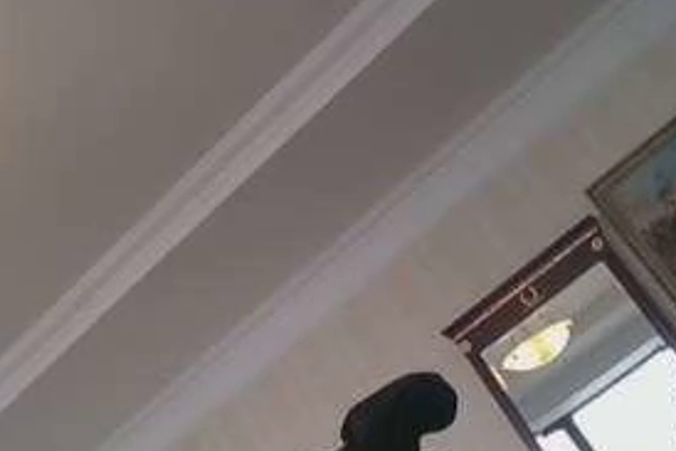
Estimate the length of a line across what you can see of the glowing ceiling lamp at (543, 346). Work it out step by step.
True size ≈ 29.2 cm
Edges: (504, 369), (570, 331)
Size in pixels = √((570 − 504)² + (369 − 331)²) = 76 px
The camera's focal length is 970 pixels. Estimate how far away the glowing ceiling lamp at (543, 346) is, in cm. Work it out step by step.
Depth = focal length × true size / size in pixels = 970 × 29.2 / 76 = 372.7 cm
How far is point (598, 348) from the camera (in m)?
3.570
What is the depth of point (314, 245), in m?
3.971
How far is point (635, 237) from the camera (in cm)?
354.8
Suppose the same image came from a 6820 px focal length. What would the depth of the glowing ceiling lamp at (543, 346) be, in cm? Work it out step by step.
Depth = focal length × true size / size in pixels = 6820 × 29.2 / 76 = 2620.3 cm
